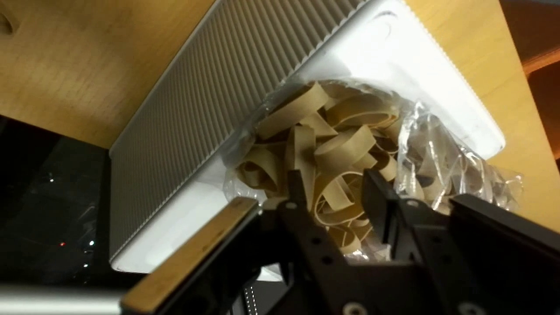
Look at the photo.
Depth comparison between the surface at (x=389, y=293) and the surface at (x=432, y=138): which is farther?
the surface at (x=432, y=138)
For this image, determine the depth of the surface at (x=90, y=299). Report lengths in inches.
15.1 inches
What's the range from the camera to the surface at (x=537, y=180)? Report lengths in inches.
35.6 inches
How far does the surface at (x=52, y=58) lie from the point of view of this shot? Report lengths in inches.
12.4 inches
